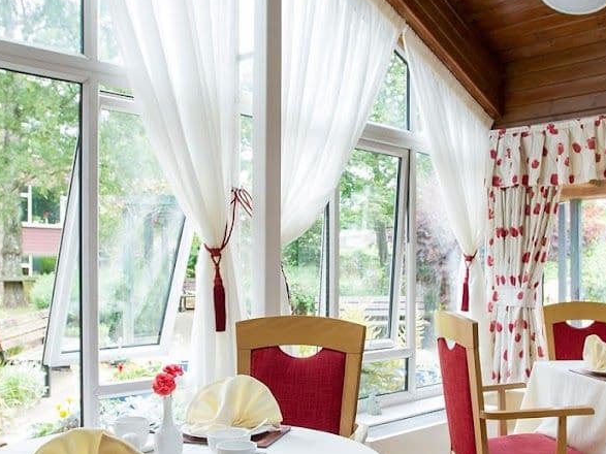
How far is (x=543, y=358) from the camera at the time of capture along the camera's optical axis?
4.74m

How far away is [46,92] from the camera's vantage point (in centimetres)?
298

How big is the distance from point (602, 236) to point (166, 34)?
125 inches

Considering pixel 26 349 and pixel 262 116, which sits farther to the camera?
pixel 262 116

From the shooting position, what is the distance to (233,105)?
3.41 m

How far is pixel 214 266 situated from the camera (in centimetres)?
325

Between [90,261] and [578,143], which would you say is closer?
[90,261]

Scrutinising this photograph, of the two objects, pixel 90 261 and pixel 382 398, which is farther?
pixel 382 398

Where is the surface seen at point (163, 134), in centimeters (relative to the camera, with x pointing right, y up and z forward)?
(-57, 37, 311)

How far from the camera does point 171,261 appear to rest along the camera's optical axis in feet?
11.0

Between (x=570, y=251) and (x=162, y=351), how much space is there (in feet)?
9.89

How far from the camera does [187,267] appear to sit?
11.1 feet

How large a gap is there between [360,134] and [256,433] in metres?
2.46

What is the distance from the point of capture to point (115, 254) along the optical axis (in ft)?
10.3

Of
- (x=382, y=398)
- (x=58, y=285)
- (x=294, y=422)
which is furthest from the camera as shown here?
(x=382, y=398)

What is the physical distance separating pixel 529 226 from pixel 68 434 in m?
4.07

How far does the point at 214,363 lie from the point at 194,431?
119 centimetres

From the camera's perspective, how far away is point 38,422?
2873mm

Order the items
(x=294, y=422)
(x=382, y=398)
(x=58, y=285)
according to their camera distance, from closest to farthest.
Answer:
(x=294, y=422)
(x=58, y=285)
(x=382, y=398)

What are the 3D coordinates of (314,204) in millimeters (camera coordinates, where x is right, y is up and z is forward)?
(58, 103, 3752)

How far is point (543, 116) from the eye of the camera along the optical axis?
507 centimetres

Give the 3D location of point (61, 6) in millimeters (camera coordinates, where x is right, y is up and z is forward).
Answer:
(-953, 859, 3059)

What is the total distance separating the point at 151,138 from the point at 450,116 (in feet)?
8.19
